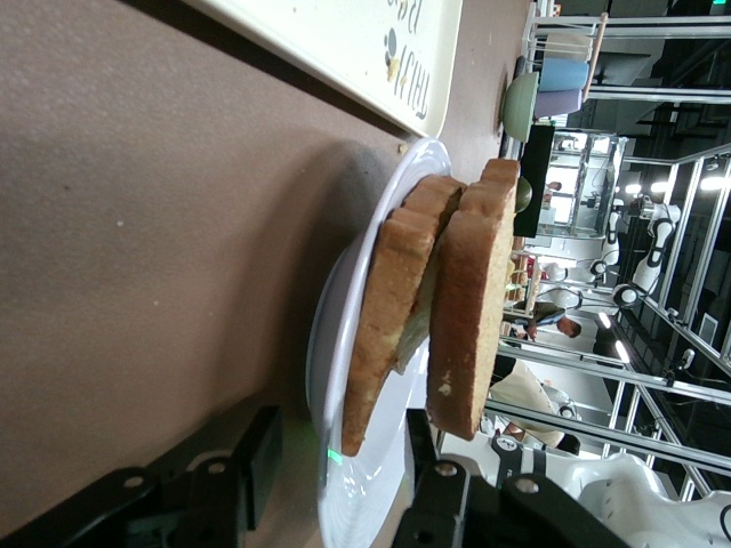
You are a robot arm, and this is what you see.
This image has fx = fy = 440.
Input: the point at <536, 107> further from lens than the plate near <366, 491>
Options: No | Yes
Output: Yes
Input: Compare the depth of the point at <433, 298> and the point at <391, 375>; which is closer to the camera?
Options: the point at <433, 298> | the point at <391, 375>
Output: the point at <433, 298>
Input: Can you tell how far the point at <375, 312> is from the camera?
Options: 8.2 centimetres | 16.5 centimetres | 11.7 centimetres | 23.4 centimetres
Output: 16.5 centimetres
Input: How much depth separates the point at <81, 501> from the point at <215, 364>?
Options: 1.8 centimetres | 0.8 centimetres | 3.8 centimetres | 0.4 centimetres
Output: 3.8 centimetres
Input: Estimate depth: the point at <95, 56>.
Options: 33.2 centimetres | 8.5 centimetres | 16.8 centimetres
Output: 8.5 centimetres
